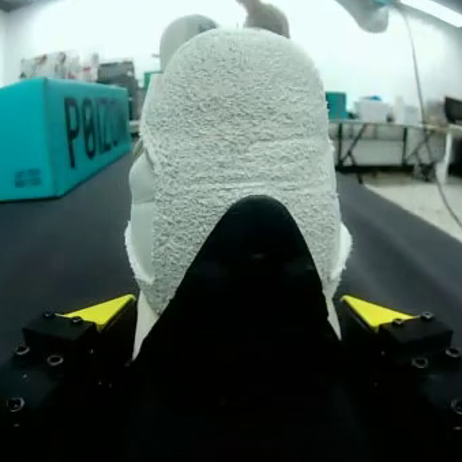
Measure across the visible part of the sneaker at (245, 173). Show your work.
True size ≈ 6.4 cm
Edges: (129, 184), (334, 165)
Size in the image = sqrt((334 - 129)^2 + (184 - 165)^2) = 206 px
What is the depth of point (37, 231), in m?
0.227
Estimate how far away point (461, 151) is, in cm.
310.9
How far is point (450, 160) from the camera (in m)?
3.226
